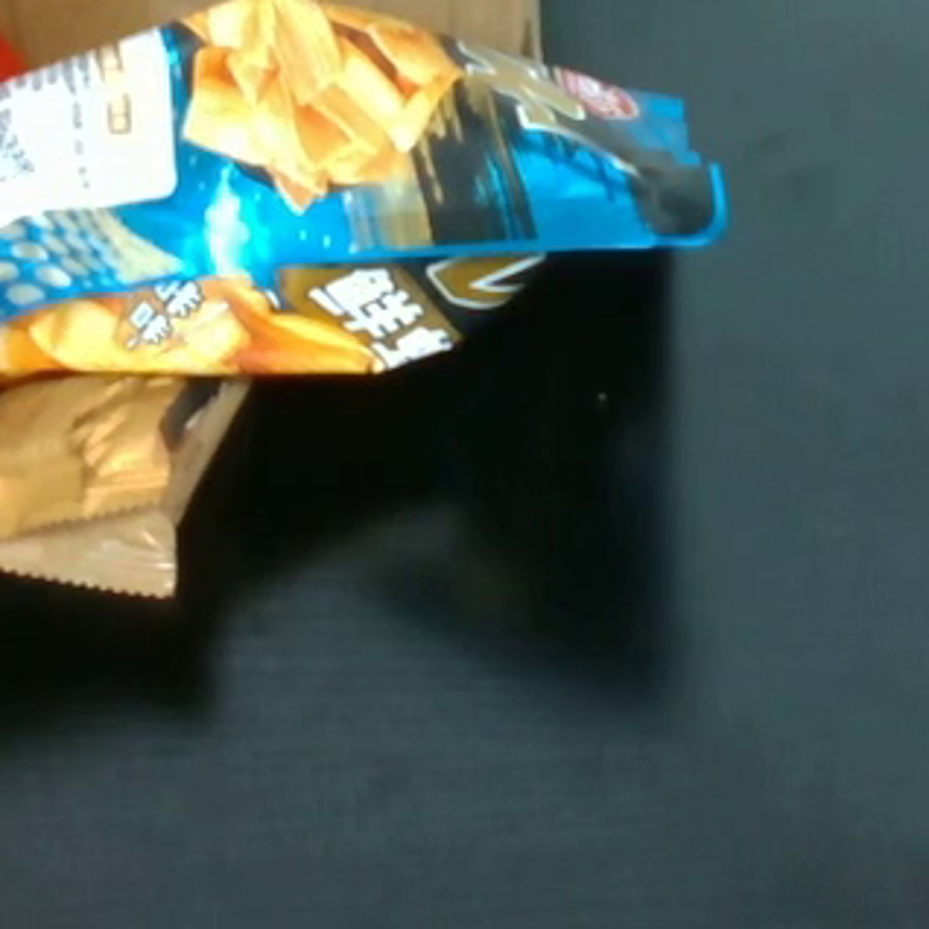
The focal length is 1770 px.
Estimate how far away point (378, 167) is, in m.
0.370
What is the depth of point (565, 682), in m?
0.363
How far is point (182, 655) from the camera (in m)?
0.365
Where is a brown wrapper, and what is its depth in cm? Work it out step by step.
Location: (65, 477)
Endpoints: (40, 579), (78, 378)
Span in the image = √((78 − 40)² + (579 − 378)²) = 205 px
Actual span ≈ 4.5 cm
Depth = focal length × actual span / span in the image = 1770 × 4.5 / 205 = 38.9 cm
